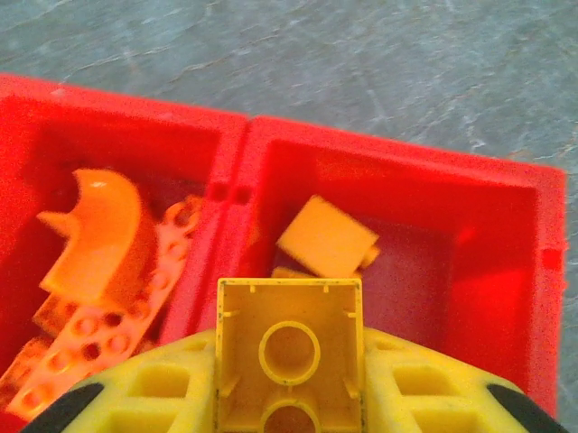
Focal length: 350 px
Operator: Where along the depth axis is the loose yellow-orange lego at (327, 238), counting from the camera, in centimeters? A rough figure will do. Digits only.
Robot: 17
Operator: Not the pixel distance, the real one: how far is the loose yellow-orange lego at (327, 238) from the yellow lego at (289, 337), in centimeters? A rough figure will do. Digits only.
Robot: 9
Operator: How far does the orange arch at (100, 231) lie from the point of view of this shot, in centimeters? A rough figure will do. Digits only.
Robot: 15
